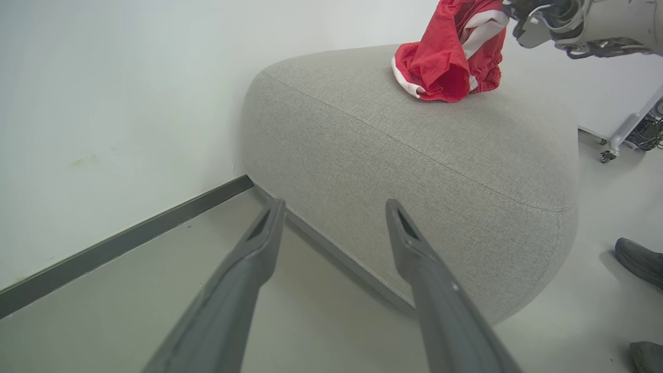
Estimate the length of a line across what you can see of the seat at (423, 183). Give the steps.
Physical span ≈ 52.0 cm
Edges: (241, 119), (575, 236)
Span in pixels = √((575 - 241)² + (236 - 119)²) = 354 px
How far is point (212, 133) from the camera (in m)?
0.512
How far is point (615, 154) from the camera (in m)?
1.139
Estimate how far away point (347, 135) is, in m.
0.348
